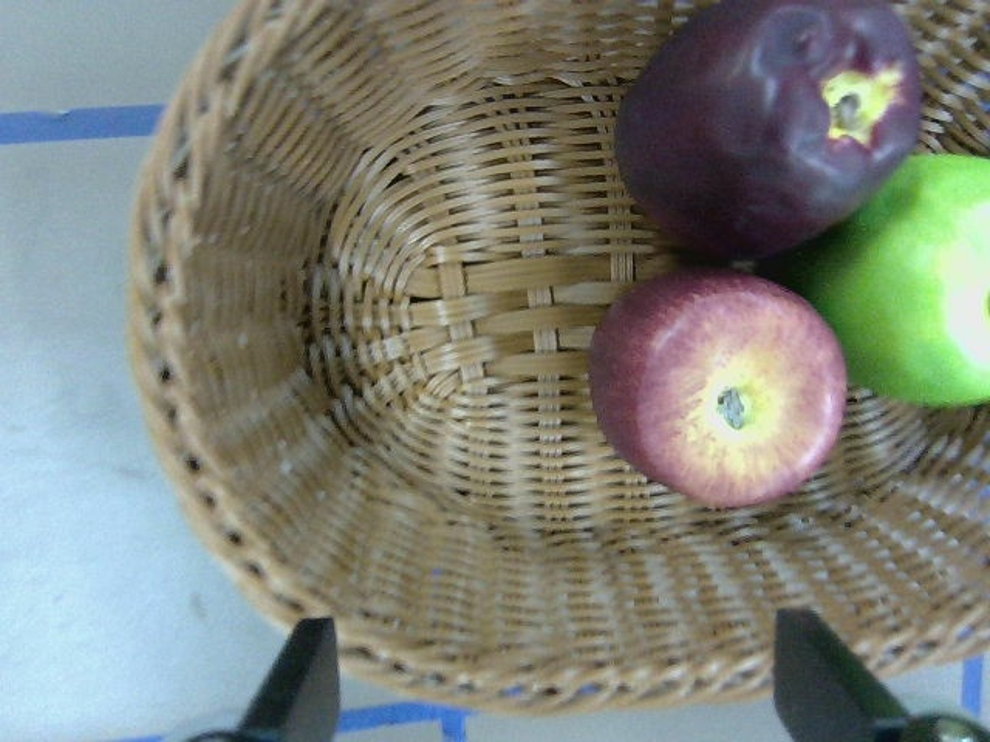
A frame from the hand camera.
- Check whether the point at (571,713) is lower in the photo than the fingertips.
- Yes.
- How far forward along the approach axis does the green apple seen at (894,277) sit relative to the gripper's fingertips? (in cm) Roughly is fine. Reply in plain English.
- Around 5 centimetres forward.
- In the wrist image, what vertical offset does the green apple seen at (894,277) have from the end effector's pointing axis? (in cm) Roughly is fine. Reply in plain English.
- Nudge it 8 centimetres up.
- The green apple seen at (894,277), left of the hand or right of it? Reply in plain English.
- Right for the green apple seen at (894,277).
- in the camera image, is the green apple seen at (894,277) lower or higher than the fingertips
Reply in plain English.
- In the camera image, the green apple seen at (894,277) appears higher than the fingertips.
